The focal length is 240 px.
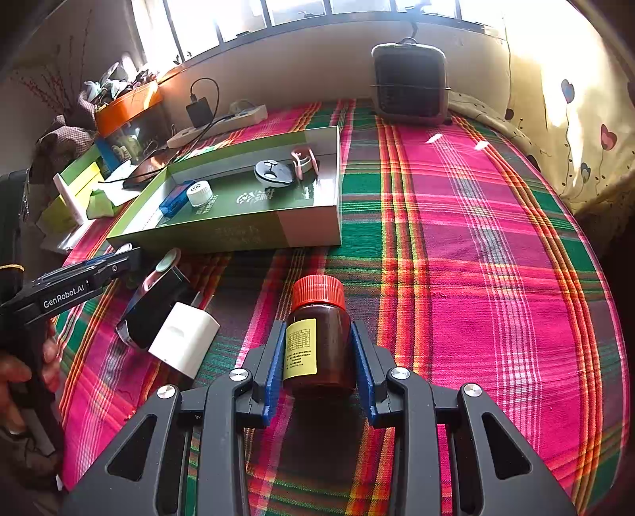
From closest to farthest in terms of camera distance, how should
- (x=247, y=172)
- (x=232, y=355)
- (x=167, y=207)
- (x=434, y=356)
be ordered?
(x=434, y=356) < (x=232, y=355) < (x=167, y=207) < (x=247, y=172)

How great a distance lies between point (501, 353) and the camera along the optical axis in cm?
10.0

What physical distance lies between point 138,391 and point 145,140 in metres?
0.71

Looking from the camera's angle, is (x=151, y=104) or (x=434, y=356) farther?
(x=151, y=104)

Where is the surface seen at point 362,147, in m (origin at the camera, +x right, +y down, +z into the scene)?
(0.058, -0.146, 0.270)

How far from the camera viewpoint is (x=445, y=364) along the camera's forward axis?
0.11 m

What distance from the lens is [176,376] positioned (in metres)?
0.12

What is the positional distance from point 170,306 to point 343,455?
13.6cm

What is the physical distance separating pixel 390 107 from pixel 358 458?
40.2 cm

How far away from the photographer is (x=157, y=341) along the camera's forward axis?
4.82 inches

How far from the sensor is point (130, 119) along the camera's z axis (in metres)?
0.42

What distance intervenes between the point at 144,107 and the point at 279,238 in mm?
676

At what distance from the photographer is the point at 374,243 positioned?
0.548ft

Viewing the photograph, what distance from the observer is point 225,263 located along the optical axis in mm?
180

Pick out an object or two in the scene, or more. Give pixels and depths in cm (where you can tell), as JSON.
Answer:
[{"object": "small heater", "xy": [408, 83], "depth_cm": 25.8}, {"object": "heart-print curtain", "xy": [575, 139]}]

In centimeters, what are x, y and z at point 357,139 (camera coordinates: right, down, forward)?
(5.5, -16.6, 28.7)

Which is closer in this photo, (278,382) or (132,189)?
(278,382)

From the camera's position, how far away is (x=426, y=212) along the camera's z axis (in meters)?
0.18
